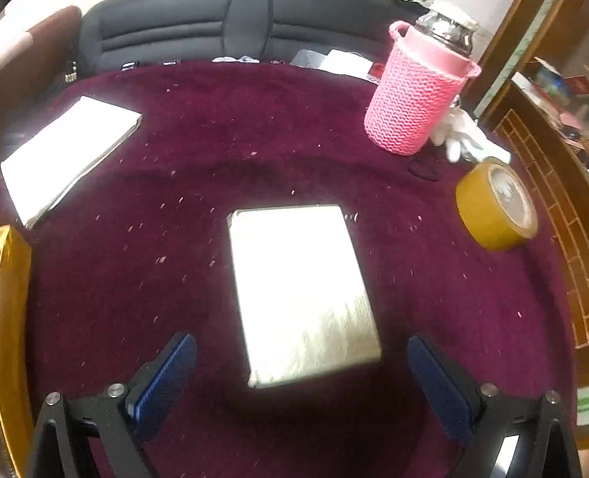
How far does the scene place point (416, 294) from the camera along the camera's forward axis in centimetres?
20.2

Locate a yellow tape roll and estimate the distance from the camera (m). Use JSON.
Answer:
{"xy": [498, 207], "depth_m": 0.208}

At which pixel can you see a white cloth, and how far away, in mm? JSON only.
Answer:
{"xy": [464, 130], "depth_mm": 269}

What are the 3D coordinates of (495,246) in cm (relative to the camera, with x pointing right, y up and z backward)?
(22.8, -0.4, -23.3)

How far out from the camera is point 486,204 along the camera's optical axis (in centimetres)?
22.0

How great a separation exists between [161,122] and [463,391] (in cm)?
33.9

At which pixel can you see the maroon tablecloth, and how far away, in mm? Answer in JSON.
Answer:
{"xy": [451, 312], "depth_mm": 198}

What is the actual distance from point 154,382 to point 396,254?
0.672 ft

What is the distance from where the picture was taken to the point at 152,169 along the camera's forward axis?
220mm

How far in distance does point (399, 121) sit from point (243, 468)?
335 mm

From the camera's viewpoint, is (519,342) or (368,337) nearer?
(368,337)

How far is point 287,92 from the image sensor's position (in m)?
0.31

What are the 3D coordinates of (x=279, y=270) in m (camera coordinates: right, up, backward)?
(-0.008, -0.018, -0.148)

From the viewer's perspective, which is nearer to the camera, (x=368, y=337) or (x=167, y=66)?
(x=368, y=337)

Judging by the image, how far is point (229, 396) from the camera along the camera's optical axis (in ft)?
0.47

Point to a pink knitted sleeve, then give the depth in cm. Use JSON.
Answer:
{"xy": [413, 97], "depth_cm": 20.9}

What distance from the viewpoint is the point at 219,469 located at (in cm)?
11.6

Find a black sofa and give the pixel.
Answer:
(240, 25)

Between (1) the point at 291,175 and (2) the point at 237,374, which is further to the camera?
(1) the point at 291,175

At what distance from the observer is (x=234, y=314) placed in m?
0.17

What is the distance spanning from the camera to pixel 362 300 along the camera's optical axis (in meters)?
0.15

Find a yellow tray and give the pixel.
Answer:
(10, 312)

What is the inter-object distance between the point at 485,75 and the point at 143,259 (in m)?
1.62
